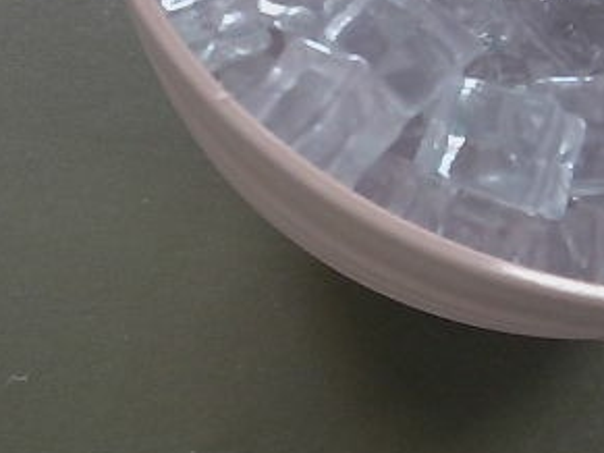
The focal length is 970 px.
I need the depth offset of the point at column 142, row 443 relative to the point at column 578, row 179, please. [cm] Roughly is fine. 3
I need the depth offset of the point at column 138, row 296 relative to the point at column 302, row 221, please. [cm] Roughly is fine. 7
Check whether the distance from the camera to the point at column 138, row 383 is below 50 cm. Yes
